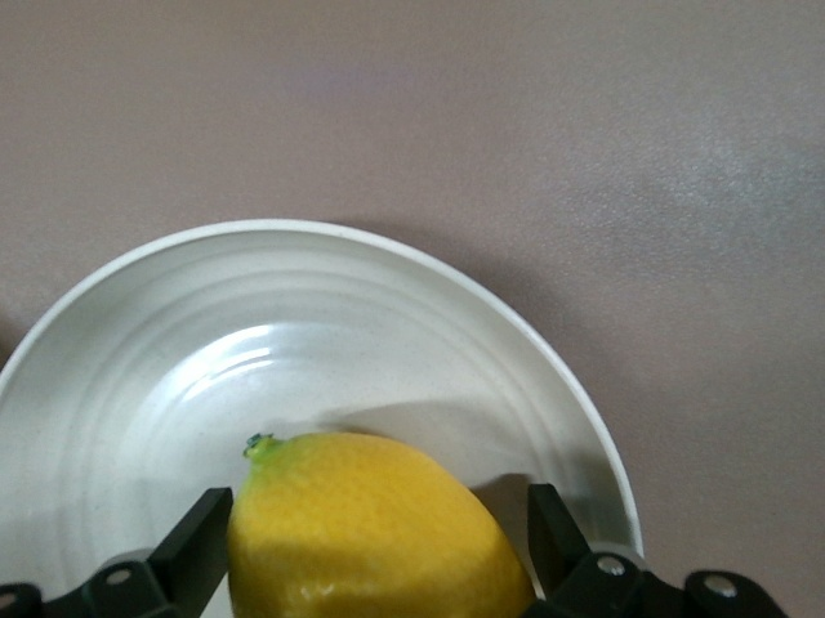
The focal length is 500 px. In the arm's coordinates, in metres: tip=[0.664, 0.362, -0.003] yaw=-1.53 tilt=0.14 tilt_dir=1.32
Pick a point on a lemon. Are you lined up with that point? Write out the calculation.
Lemon: pixel (374, 547)
Where the gripper would land: (382, 492)
Gap right in the picture ≈ 0.010 m
Gap up in the picture ≈ 0.015 m, after correcting for the viewing angle (in raw pixels, the point is below the landing spot)
Picture right, in the arm's axes = (cos(yaw), sin(yaw)) = (cos(-1.53), sin(-1.53)) = (0.041, -0.999)
Picture up, in the arm's axes = (-sin(yaw), cos(yaw)) = (0.999, 0.041)
Move = gap right × picture right + gap up × picture up = 0.010 × (0.041, -0.999) + 0.015 × (0.999, 0.041) = (0.015, -0.009) m
Goal = tip + move = (0.664, 0.362) + (0.015, -0.009) = (0.679, 0.353) m
Length of the move = √(0.015² + (-0.009)²) = 0.017 m
Lined up (within 0.02 m)? 0.017 < 0.02, so yes
